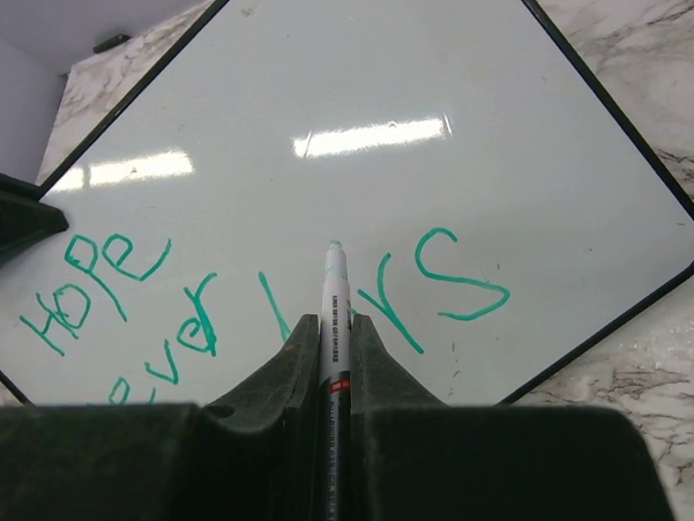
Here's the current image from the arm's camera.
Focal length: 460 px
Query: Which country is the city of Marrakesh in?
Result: Morocco.
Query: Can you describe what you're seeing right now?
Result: My black gripper is holding a pen-like marker over a whiteboard with green handwriting, which lies on a marble-patterned surface.
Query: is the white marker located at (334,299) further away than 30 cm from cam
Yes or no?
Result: No
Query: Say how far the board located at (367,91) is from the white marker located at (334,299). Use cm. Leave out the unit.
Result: 15.0
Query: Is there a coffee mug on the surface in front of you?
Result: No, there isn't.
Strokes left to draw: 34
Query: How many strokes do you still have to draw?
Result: I still have 34 strokes to draw.
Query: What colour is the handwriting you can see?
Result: Green.
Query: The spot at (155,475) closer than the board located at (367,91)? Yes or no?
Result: Yes
